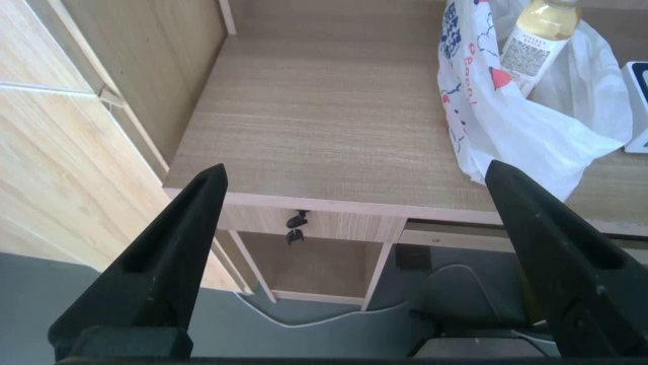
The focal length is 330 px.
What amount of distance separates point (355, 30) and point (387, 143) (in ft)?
0.831

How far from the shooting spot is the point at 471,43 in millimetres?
378

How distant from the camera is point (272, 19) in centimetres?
59.1

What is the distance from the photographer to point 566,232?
92mm

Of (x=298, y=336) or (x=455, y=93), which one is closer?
(x=455, y=93)

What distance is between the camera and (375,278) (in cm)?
71.9

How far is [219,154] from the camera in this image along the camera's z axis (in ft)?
1.404

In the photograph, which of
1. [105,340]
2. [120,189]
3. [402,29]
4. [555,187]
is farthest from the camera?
[402,29]

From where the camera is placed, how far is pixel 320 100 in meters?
0.481

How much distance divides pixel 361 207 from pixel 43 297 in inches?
45.08

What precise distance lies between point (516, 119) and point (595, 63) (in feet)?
0.608

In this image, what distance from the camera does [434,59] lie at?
53.1cm

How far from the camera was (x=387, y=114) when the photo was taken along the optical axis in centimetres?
46.6

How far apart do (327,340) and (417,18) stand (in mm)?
815

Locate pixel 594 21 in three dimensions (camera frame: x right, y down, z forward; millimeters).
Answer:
(493, -303, 596)

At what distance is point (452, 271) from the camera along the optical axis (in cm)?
103.3

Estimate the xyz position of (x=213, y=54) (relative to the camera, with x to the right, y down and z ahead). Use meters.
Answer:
(-0.171, -0.219, 0.540)

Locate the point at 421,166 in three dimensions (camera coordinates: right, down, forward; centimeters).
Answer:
(12.6, -3.0, 41.7)

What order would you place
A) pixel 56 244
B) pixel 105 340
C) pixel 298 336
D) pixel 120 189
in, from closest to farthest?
pixel 105 340
pixel 120 189
pixel 56 244
pixel 298 336

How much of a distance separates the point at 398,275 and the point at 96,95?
0.903 meters

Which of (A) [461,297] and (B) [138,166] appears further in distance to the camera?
(A) [461,297]

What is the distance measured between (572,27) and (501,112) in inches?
5.46
